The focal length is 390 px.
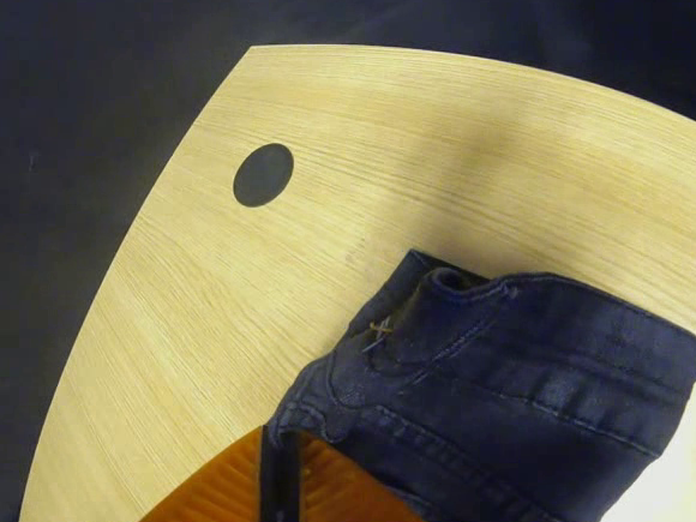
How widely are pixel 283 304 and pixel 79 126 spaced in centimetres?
24.0

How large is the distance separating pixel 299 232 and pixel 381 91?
13.5 centimetres

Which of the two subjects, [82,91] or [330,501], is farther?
[82,91]

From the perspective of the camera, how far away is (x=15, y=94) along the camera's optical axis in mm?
180

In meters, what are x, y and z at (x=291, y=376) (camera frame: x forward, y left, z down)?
(0.217, 0.032, 0.078)

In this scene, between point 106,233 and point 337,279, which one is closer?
point 337,279

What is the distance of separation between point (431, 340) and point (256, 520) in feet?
0.389

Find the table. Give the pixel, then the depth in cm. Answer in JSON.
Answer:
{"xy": [219, 309], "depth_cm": 26.0}

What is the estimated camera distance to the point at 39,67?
186 millimetres

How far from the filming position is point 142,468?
24.1cm

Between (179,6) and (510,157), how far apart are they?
0.320 m

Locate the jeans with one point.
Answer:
[510,391]

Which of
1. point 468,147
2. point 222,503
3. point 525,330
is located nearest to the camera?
point 222,503

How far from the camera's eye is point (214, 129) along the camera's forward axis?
13.02 inches

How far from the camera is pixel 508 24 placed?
1.292ft

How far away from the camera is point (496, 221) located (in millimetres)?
195

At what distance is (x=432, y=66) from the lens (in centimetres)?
24.7

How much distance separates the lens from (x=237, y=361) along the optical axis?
23.7 centimetres

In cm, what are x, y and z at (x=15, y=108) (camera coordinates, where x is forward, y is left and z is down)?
(18.6, 24.2, -13.9)
